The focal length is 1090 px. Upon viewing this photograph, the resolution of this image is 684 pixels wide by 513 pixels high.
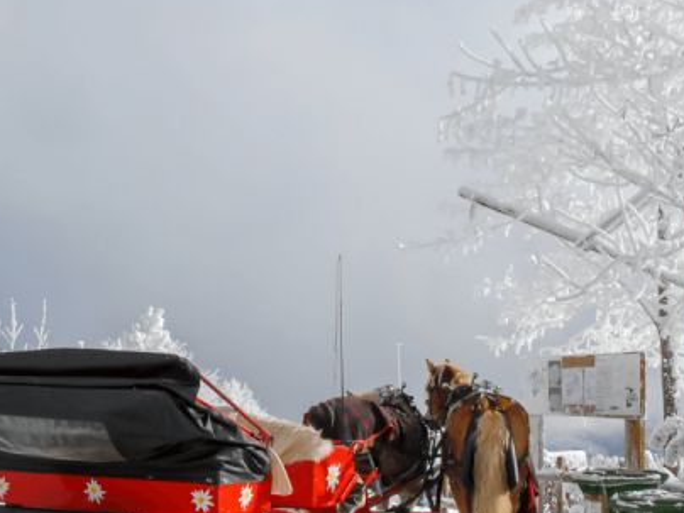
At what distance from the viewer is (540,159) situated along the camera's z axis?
43.4ft

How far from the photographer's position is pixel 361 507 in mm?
8508

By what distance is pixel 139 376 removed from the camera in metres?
6.19

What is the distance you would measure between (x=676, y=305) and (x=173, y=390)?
409 inches

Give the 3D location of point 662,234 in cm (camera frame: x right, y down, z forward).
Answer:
(459, -32, 1560)

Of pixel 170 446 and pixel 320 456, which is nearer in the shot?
pixel 170 446

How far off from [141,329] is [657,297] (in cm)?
3274

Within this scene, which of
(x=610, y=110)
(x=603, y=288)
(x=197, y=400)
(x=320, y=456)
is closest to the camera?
(x=197, y=400)

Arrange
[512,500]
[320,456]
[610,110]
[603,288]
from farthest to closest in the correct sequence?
[603,288]
[610,110]
[512,500]
[320,456]

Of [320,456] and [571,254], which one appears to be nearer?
[320,456]

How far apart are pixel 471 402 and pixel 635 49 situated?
5467 mm

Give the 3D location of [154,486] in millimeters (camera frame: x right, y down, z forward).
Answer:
(-1085, 1334, 6380)

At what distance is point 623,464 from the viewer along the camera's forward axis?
13.0 m

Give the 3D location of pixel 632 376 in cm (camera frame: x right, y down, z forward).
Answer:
(300, 124, 1131)

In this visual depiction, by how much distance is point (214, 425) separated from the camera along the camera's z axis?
6.30 m

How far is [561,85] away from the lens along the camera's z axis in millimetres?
12919

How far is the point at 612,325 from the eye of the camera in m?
18.8

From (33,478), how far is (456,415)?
13.4 feet

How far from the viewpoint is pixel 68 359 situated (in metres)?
6.41

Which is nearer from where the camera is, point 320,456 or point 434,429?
point 320,456

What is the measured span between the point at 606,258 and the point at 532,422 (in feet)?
7.88

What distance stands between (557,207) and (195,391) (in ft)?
33.9

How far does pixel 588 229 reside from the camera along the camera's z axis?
1325 cm
